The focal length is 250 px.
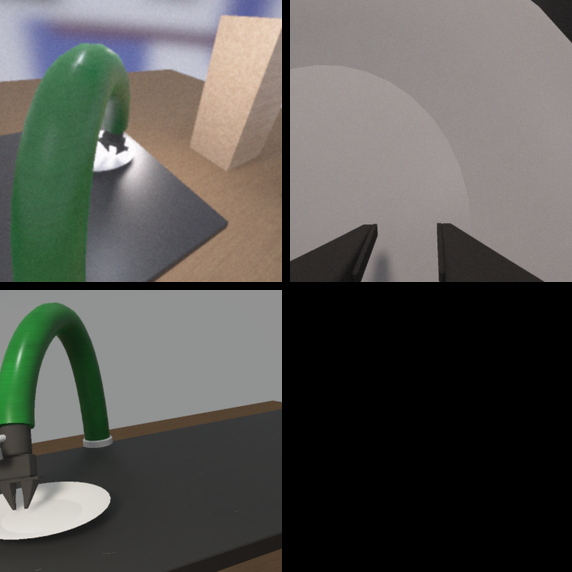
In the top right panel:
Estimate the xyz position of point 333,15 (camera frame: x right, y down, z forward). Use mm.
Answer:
(-46, -59, 118)

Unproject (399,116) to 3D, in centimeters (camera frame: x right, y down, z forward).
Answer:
(-1.4, -1.1, 11.3)

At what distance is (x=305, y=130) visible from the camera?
12.1 cm

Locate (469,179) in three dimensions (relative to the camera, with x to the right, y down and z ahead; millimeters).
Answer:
(16, 16, 103)

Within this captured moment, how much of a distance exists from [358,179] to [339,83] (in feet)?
0.155

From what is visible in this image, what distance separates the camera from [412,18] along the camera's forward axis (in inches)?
4.25

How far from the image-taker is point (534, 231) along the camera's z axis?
3.54 inches

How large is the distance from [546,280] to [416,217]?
53 millimetres

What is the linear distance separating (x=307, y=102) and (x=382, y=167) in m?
0.050

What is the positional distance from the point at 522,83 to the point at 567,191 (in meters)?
0.042

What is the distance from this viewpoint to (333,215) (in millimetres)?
112

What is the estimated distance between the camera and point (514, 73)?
94 millimetres

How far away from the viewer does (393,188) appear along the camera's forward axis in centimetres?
10.9

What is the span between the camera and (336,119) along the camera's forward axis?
4.66 inches

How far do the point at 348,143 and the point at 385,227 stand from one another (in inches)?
1.63

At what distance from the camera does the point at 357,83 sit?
0.389 ft

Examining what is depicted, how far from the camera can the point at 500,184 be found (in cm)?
9.7
